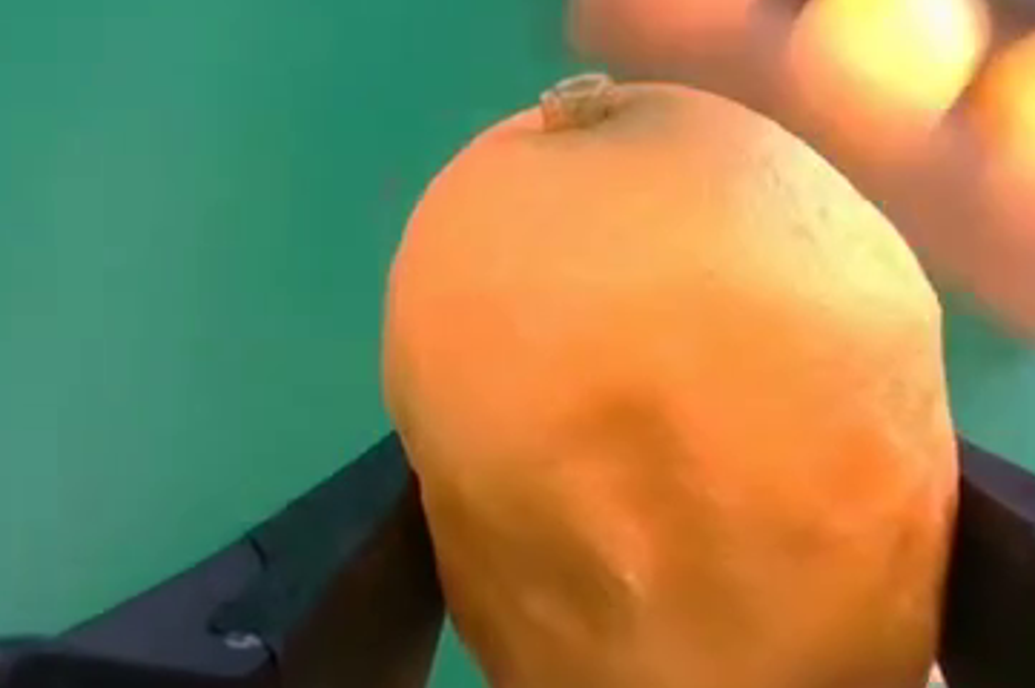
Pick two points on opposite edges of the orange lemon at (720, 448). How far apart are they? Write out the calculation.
Real size ≈ 4.9 cm
Endpoints: (405, 448), (953, 448)
Apparent size = 953 - 405 = 548 px
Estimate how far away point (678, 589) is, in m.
0.076
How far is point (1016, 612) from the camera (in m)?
0.076
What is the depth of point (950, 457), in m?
0.085
